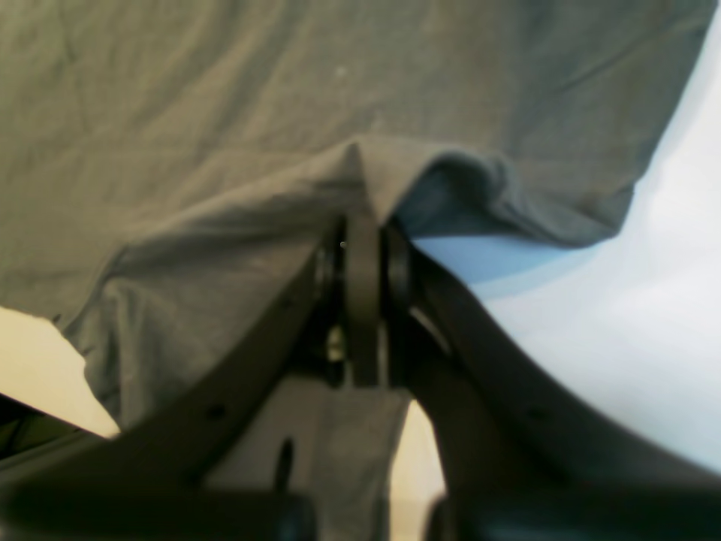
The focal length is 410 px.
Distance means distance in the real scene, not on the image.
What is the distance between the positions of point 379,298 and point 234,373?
0.127 feet

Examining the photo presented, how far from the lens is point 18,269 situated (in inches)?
8.52

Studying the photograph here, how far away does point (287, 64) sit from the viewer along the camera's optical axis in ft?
0.534

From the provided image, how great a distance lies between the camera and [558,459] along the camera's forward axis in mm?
50

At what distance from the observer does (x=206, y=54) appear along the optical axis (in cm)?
17.7

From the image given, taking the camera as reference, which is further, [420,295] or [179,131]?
[179,131]

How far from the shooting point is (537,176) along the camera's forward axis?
129 millimetres

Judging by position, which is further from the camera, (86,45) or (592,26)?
(86,45)

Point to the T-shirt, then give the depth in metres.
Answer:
[188,150], 0.179 metres

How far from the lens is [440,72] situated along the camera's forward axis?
142 millimetres

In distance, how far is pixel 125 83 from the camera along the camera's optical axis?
0.641 feet

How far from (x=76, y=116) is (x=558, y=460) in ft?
0.817

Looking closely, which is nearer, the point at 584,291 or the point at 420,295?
the point at 420,295

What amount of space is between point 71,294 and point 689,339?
0.838 feet

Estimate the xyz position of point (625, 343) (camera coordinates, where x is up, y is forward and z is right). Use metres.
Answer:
(-0.023, 0.131, 0.086)

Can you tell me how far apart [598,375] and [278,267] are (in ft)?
0.388

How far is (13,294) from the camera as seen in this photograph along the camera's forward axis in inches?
8.66

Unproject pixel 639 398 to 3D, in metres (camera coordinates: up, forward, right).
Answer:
(-0.041, 0.129, 0.090)
